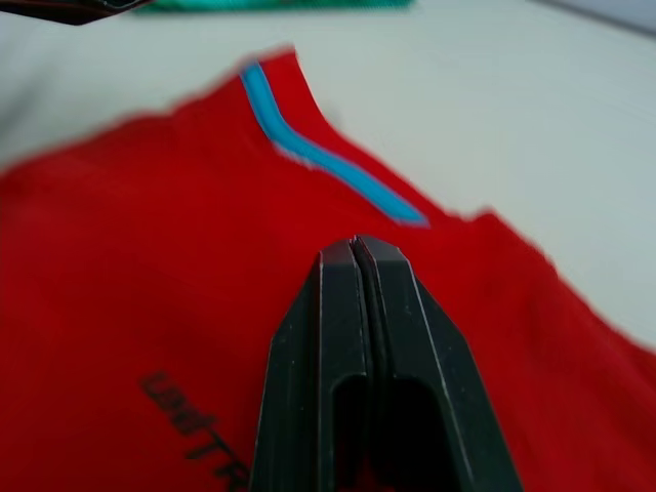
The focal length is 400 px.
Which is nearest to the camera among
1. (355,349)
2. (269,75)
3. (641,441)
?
(355,349)

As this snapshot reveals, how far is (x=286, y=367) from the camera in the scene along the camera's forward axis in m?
0.059

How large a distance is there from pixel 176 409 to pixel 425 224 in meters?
0.089

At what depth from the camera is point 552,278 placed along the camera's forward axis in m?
0.109

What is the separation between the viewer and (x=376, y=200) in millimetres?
137

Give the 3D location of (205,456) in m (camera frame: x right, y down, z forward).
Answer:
(-0.023, 0.039, 0.073)

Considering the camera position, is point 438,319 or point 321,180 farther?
point 321,180

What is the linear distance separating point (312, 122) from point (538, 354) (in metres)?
0.116

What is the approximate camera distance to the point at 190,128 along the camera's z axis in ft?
0.513

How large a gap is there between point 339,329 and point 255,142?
0.107 meters

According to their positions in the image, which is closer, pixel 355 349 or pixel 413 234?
pixel 355 349

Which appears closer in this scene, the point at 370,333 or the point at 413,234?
the point at 370,333

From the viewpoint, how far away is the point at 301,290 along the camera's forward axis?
0.073m

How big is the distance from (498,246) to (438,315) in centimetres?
6.6

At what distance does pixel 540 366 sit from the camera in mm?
93

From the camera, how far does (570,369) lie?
0.301 feet

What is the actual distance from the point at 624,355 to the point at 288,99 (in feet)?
0.467

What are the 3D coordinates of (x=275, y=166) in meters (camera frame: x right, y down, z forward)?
(-0.020, -0.028, 0.143)

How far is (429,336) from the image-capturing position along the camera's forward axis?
0.199 feet

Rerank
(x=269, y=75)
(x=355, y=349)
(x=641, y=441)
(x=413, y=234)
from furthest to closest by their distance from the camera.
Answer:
1. (x=269, y=75)
2. (x=413, y=234)
3. (x=641, y=441)
4. (x=355, y=349)

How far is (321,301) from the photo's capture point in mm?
65

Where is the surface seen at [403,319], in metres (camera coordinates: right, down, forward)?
(0.011, 0.012, 0.062)
